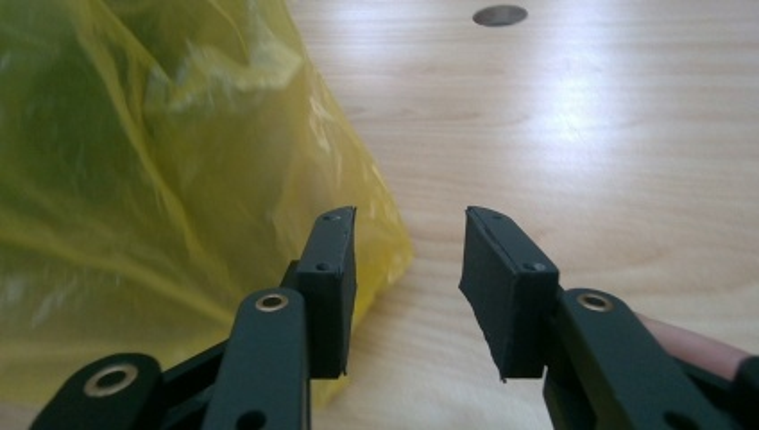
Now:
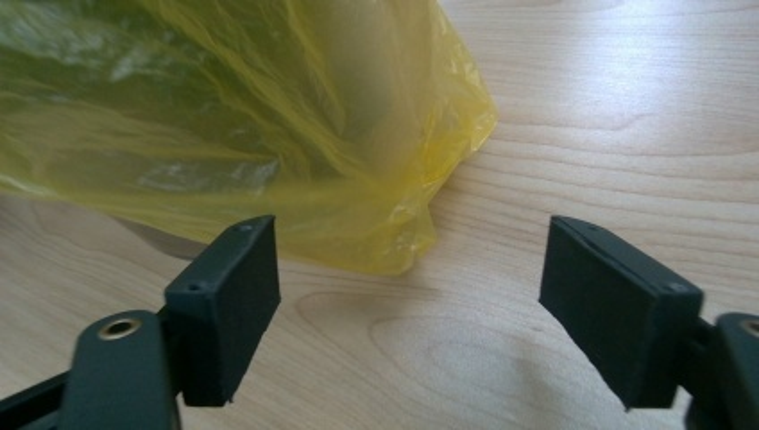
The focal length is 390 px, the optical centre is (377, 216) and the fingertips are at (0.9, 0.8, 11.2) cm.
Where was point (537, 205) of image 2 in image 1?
[461, 327]
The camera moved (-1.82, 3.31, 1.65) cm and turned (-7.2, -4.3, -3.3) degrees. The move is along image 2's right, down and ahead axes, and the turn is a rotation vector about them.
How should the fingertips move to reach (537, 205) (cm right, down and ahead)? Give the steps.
In image 1: (461, 327)
Lens distortion: small
Corrected for the turn = (461, 327) rotated by (7.2, 4.3, 3.3) degrees = (484, 283)
Disparity in y = 283 - 205 = 78 px
Pixels from centre = 283 - 216 = 67 px
Depth = (focal length * move down - pixels from centre * move ahead) / disparity = (390 * 3.31 - 67 * 1.65) / 78 = (1290.9 - 110.55) / 78 = 1180.35 / 78 = 15.1 cm
Right of the camera = (x - centre x) * depth / focal length = (537 - 377) * 15.1 / 390 = 6.2 cm
Down from the camera = (y - centre y) * depth / focal length = (205 - 216) * 15.1 / 390 = -0.4 cm
Offset = (right, down, depth) - fingertips = (6.2, -0.4, 15.1) - (0.9, 0.8, 11.2) = (5.3, -1.2, 3.9) cm
Would closing now pinch that exact spot? no
